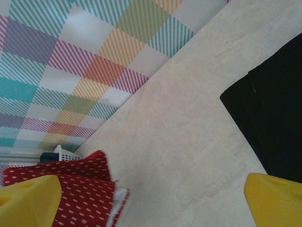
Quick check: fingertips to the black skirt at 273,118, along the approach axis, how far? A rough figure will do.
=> Roughly 17 cm
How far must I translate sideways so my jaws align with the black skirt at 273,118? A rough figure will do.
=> Right: 18 cm
